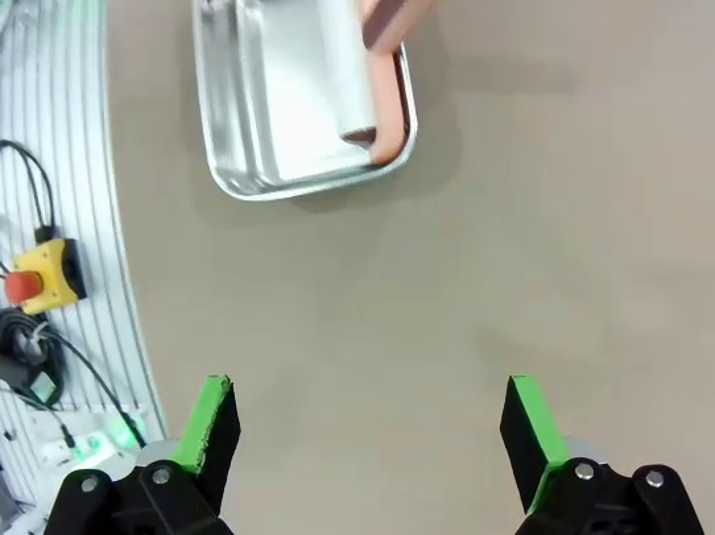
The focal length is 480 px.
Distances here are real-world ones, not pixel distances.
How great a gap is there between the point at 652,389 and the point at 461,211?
20.0cm

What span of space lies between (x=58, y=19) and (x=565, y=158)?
65.6 centimetres

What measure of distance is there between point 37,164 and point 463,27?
55.4 centimetres

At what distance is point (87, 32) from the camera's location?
0.504 metres

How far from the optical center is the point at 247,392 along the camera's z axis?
356 millimetres

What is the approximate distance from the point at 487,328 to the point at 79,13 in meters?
0.630

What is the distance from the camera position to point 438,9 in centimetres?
30.0

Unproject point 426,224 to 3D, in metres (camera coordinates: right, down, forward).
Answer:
(0.047, -0.029, 0.319)

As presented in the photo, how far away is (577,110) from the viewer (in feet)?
0.961

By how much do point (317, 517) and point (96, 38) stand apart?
1.973 feet

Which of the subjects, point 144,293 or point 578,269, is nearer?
point 578,269

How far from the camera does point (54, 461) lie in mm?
542

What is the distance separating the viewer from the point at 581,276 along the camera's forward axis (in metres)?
0.306

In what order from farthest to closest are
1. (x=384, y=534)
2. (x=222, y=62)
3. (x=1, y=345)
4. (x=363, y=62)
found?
(x=1, y=345) > (x=384, y=534) > (x=222, y=62) > (x=363, y=62)

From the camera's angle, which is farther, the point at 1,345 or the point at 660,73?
the point at 1,345

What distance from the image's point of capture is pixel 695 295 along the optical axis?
29.1cm

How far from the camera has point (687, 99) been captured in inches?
10.85

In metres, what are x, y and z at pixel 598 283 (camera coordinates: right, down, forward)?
(0.167, 0.012, 0.304)

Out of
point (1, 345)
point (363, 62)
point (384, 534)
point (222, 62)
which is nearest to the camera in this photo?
point (363, 62)

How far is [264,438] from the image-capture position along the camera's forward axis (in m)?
0.359

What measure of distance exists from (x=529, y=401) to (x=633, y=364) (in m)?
0.239

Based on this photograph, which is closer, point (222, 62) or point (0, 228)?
point (222, 62)

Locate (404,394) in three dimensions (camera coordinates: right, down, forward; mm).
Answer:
(33, 92, 336)
